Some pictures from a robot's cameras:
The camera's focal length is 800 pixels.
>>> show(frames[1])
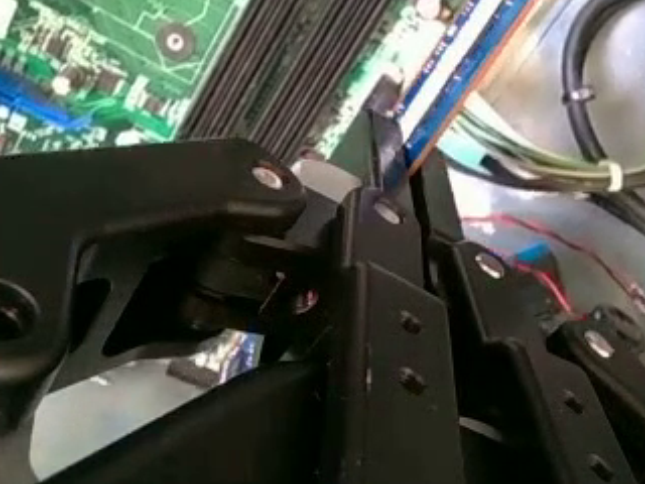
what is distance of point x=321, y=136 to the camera Maybe 255 mm.
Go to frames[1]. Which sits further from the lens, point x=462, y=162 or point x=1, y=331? Farther: point x=462, y=162
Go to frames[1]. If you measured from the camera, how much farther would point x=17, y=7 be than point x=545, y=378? That's about 141 mm.
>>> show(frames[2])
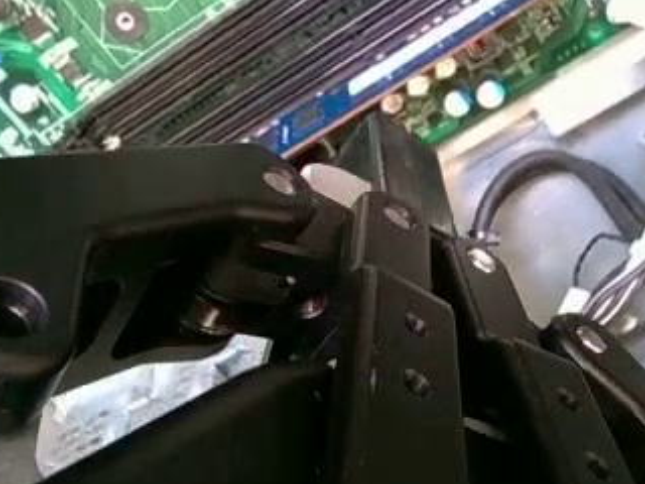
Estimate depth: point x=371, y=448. It's roughly 73 mm from the lens.
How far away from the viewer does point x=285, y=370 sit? Estimated at 88 mm.
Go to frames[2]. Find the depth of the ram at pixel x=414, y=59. Close to 198 mm.
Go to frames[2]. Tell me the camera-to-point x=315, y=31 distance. Looks like 219 mm.
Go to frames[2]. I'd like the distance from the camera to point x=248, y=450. The depth is 76 mm.
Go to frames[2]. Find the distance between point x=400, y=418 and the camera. Roughly 78 mm from the viewpoint.
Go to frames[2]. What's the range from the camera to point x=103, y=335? Depth: 97 mm.
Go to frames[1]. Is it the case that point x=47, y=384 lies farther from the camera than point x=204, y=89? no
